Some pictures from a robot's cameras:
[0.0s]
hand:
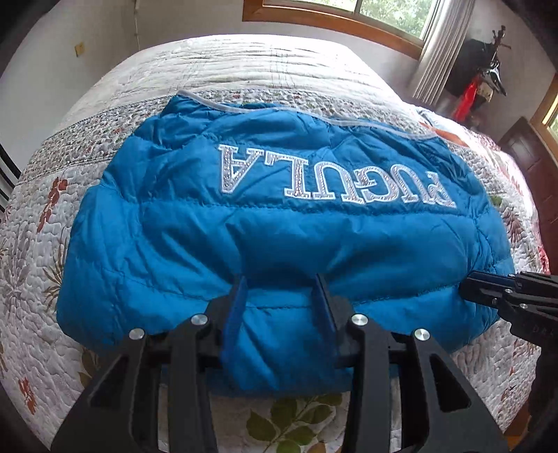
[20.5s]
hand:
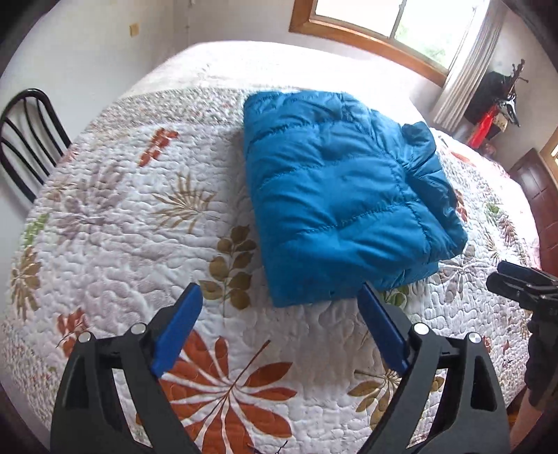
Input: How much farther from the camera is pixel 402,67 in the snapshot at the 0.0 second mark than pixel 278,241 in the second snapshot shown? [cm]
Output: 99.3 centimetres.
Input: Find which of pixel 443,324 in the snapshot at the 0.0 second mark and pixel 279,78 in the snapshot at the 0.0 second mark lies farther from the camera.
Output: Pixel 279,78 in the snapshot at the 0.0 second mark.
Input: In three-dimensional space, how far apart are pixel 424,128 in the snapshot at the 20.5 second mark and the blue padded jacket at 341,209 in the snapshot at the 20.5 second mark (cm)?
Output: 19.0 centimetres.
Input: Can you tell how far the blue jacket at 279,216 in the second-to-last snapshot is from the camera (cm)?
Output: 13.4 centimetres.
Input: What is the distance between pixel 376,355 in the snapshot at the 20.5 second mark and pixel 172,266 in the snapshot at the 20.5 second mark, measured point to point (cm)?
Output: 24.0 centimetres.
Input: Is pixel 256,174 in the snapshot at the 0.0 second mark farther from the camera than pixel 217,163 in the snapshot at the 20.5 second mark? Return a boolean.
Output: False
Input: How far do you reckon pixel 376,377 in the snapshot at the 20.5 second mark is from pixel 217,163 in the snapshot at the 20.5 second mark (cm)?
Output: 33.8 centimetres.
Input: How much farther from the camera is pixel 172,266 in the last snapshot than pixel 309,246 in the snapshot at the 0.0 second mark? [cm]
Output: 8.0 centimetres.
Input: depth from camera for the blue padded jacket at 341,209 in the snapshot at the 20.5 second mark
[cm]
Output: 17.2 centimetres.
